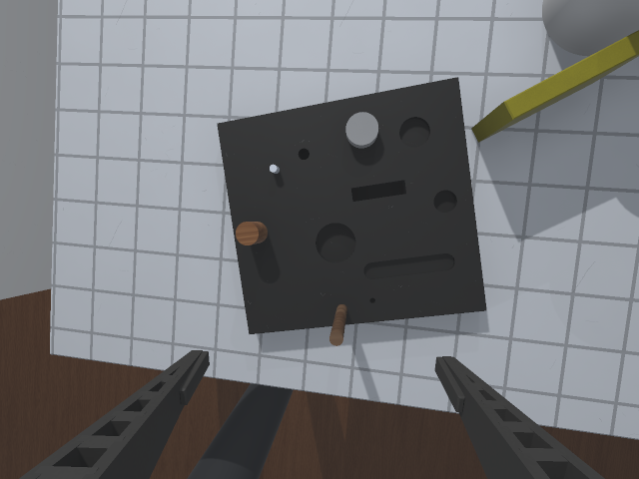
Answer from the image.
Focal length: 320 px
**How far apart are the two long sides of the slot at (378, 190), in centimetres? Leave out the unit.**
1.0

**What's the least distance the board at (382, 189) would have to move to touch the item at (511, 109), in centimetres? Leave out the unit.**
0.9

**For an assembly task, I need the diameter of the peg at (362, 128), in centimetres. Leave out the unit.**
2.3

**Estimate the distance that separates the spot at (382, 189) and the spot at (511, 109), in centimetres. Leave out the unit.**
9.7

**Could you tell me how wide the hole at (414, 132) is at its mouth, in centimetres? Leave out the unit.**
2.2

